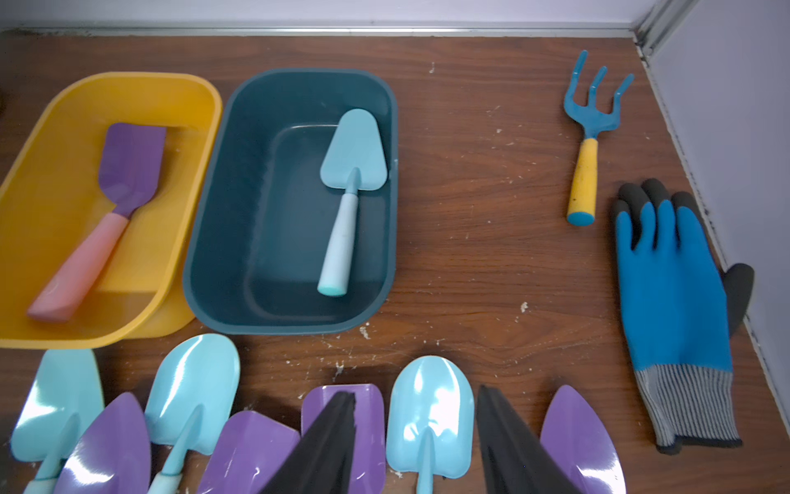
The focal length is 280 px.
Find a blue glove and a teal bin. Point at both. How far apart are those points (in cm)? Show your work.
Blue glove: at (671, 291), depth ≈ 28.3 cm
Teal bin: at (256, 214), depth ≈ 30.0 cm
Offset across the image ≈ 44.0 cm
Depth offset = 30.0 - 28.3 = 1.7 cm
Straight-line distance = √(offset across the image² + depth offset²) = √(44.0² + 1.7²) = 44.0 cm
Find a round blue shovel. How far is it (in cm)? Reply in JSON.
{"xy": [432, 432], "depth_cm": 23.7}
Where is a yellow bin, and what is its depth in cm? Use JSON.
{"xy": [128, 79], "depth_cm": 28.1}
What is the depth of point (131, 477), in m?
0.220
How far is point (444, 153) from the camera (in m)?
0.346
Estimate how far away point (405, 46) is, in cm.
41.2
